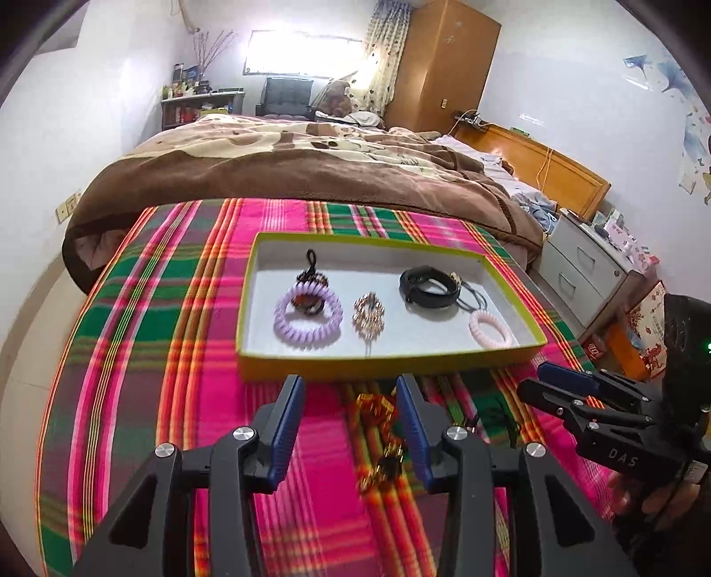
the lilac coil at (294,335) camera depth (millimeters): 205
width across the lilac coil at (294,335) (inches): 2.1
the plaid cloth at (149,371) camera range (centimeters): 15.7
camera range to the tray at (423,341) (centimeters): 23.5
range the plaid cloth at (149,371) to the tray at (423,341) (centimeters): 22.7
